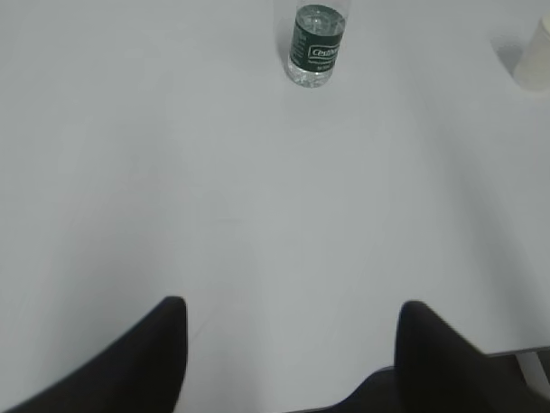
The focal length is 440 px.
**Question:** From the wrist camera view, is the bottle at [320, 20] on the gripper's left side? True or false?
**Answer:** false

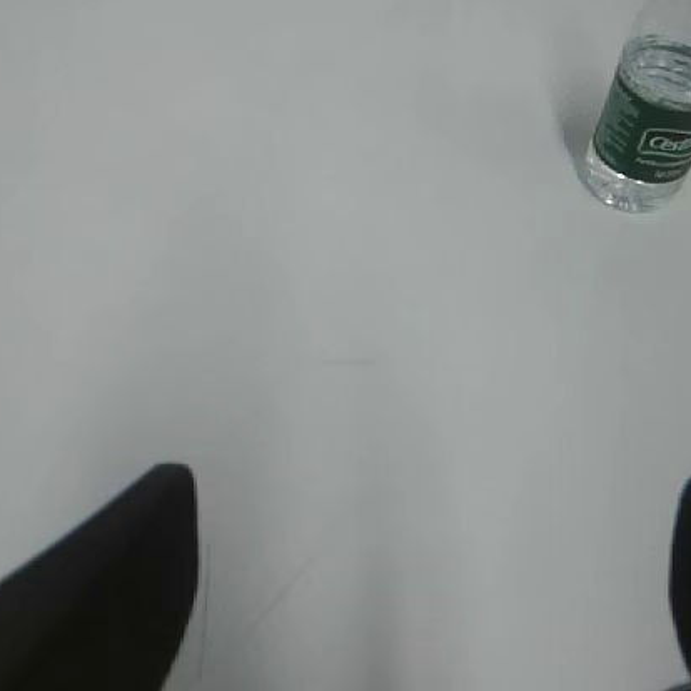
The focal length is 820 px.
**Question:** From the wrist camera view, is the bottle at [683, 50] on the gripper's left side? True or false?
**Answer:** false

